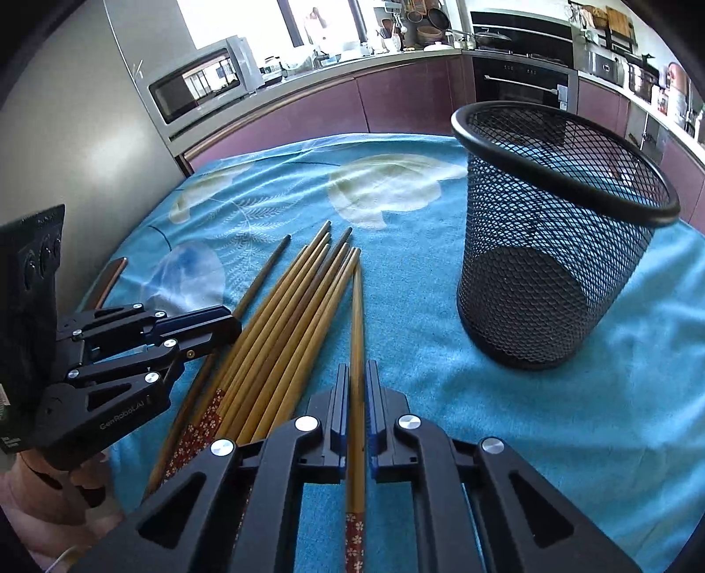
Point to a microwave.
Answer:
(198,84)

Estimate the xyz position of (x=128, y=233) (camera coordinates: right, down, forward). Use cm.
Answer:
(-43.9, -14.0, 37.9)

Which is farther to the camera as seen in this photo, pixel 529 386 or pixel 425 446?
pixel 529 386

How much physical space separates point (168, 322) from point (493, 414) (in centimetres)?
18.6

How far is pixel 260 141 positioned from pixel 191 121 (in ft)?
0.875

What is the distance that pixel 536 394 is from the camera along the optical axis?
0.101 meters

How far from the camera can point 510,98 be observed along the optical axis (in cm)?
133.0

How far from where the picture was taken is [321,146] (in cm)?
30.5

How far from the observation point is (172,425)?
4.94 inches

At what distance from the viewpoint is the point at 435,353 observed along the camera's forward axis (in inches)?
5.07

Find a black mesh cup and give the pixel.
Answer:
[551, 247]

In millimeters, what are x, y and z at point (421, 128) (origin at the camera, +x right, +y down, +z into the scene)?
(396, -1030, 1297)

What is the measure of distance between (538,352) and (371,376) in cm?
7.7

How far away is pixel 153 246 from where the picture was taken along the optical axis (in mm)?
291

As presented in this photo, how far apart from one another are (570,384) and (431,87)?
178.8cm

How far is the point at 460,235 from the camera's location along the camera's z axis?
171 millimetres

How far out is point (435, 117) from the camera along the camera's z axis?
1.365 metres

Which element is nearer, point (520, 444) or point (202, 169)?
point (520, 444)

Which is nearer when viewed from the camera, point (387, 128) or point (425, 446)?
point (425, 446)
